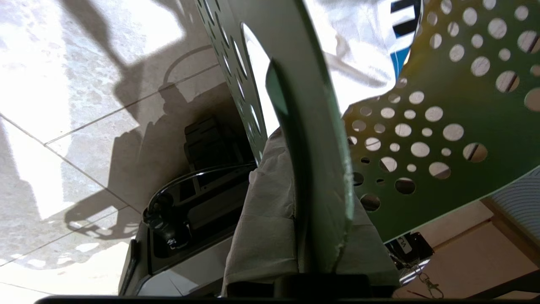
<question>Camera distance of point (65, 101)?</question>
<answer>about 393 mm</answer>
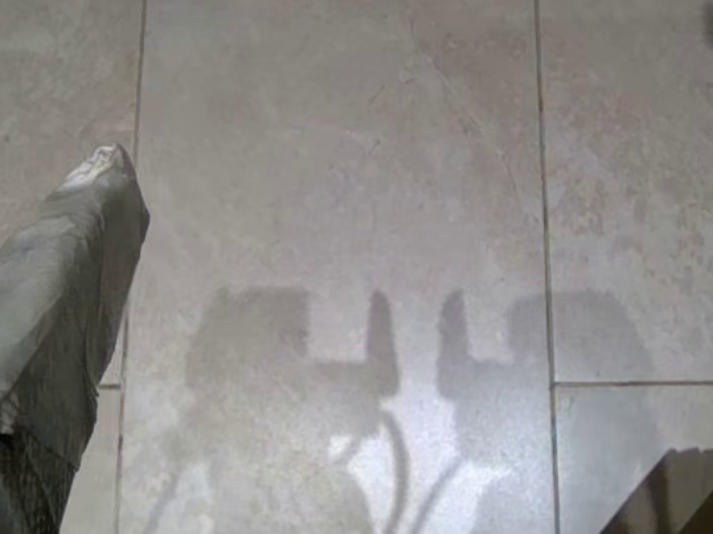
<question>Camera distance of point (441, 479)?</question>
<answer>about 644 mm</answer>
